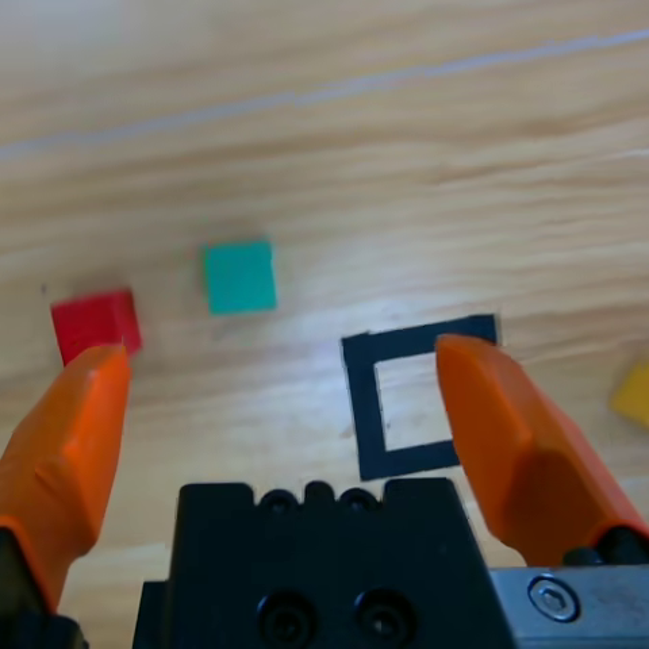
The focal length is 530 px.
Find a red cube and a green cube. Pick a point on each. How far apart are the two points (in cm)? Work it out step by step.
Red cube: at (95, 325), depth ~ 31.2 cm
Green cube: at (239, 276), depth ~ 30.7 cm
Difference in the image plane ~ 8.9 cm
Depth difference = 31.2 - 30.7 = 0.5 cm
Distance = sqrt(difference in the image plane**2 + depth difference**2) = sqrt(8.9**2 + 0.5**2) = 8.9 cm
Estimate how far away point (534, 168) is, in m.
0.329
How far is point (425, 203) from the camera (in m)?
0.335
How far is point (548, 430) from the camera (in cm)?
9.7
